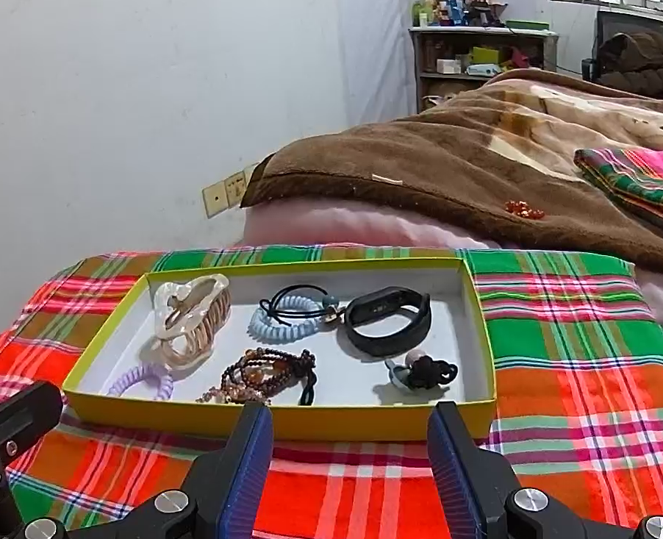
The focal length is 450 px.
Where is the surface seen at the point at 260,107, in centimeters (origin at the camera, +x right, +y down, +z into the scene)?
(-23.3, -53.1, 140.7)

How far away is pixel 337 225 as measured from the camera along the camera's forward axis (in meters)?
0.555

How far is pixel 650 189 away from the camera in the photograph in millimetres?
553

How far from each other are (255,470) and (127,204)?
44.30 inches

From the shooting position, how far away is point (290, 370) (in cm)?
29.0

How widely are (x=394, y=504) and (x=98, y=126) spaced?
3.479 ft

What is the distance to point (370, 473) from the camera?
22.7cm

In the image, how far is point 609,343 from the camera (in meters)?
0.283

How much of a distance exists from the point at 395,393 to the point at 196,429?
125 mm

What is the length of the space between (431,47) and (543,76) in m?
0.901

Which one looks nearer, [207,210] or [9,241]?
[9,241]

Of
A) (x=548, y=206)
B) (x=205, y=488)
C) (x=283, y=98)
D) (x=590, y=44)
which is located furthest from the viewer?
(x=590, y=44)

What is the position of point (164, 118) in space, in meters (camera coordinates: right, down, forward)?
(-0.447, -0.409, 1.108)

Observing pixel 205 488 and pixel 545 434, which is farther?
pixel 545 434

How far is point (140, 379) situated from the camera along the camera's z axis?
30.7cm

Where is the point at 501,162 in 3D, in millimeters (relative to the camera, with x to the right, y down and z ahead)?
(260, -168, 652)

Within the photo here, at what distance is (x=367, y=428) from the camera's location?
9.29 inches

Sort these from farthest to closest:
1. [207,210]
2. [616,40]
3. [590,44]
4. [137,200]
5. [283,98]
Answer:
[590,44]
[616,40]
[283,98]
[207,210]
[137,200]

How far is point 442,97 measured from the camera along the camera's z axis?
2297mm

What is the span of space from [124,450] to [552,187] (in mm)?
623

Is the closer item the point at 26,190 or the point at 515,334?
the point at 515,334

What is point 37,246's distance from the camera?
34.61 inches

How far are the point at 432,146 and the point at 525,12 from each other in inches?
85.24
